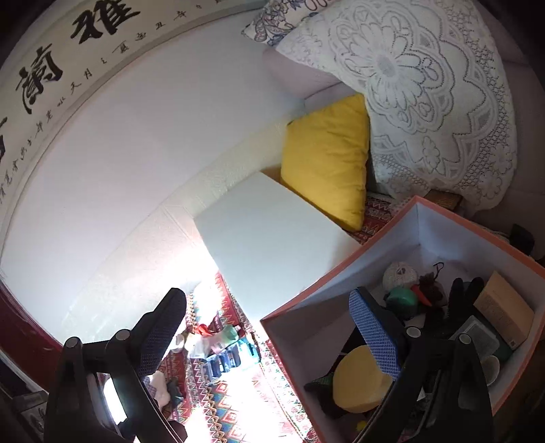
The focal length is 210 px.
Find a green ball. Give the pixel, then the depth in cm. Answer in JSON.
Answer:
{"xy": [402, 303], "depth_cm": 26.0}

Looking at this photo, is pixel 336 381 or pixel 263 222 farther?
pixel 263 222

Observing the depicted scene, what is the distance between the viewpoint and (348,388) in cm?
19.3

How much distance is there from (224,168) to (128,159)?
35.3 centimetres

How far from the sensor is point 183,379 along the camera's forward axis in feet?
1.336

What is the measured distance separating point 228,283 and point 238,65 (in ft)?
2.476

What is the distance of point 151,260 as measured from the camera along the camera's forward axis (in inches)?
27.78

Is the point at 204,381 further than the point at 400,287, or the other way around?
the point at 204,381

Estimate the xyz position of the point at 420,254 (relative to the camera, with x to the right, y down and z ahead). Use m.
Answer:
(0.304, 0.045, 0.333)

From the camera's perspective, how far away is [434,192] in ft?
1.225

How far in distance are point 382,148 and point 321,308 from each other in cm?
43.1

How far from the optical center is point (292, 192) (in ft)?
2.024

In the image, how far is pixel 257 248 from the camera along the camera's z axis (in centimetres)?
54.1

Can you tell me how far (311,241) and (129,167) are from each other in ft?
2.072

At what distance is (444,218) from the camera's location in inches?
9.69

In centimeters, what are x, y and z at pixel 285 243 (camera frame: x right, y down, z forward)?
(4.4, 2.9, 51.9)

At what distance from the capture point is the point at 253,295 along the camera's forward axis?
1.537ft

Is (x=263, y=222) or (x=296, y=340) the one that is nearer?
(x=296, y=340)

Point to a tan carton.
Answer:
(503,308)
